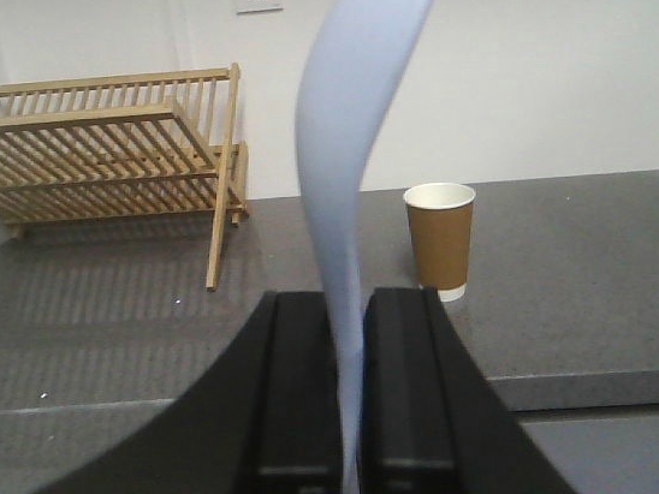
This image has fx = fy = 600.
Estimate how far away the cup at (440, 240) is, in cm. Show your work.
Actual span ≈ 7.0 cm
Opposite edges: (411, 238), (470, 244)
Span in the image = √((470 − 411)² + (244 − 238)²) = 59 px
Depth = focal length × actual span ÷ span in the image = 600 × 7.0 ÷ 59 = 71.2 cm
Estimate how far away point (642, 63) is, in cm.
108.4
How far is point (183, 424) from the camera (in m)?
0.075
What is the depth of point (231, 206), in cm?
102.1
